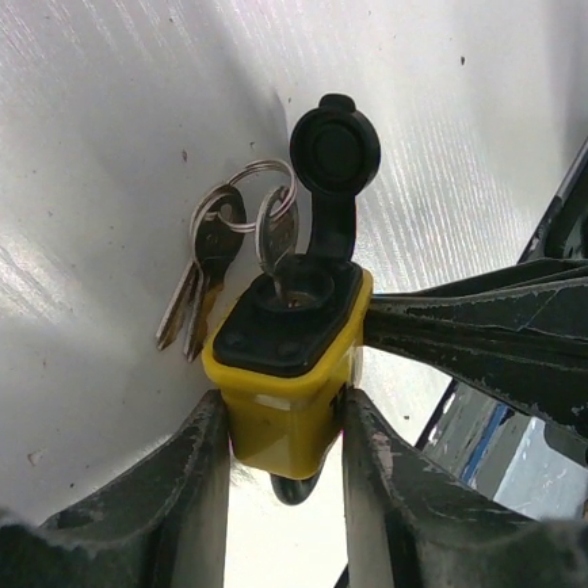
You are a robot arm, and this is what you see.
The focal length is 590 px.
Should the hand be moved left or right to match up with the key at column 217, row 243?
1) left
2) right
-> 1) left
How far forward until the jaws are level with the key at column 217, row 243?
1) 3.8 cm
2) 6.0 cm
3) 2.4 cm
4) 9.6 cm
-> 3) 2.4 cm
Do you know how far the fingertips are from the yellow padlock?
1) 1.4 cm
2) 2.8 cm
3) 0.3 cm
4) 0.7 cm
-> 2) 2.8 cm
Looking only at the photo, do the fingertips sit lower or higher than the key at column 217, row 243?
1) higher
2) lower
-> 2) lower
